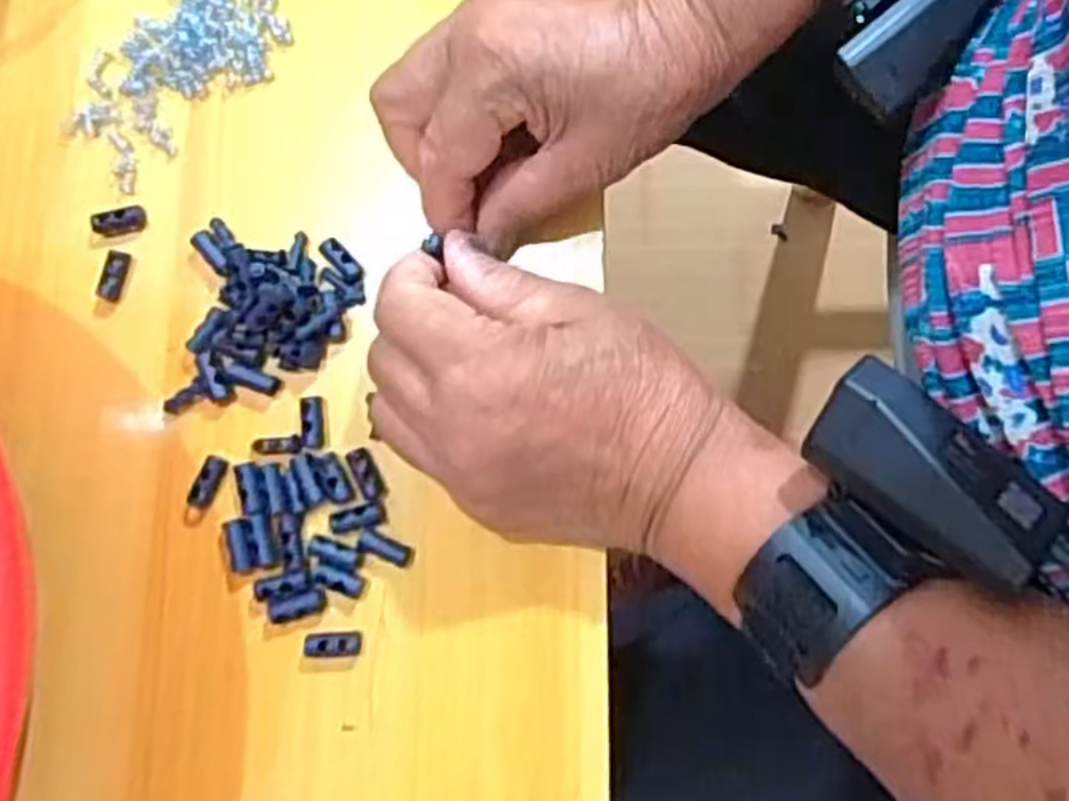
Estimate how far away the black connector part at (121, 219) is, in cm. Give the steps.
Opposite edges: (91, 229), (147, 216)
Actual size ≈ 2.2 cm
Apparent size = √((147 − 91)² + (229 − 216)²) = 57 px
Focal length ≈ 970 px
Depth = focal length × actual size ÷ apparent size = 970 × 2.2 ÷ 57 = 37.4 cm
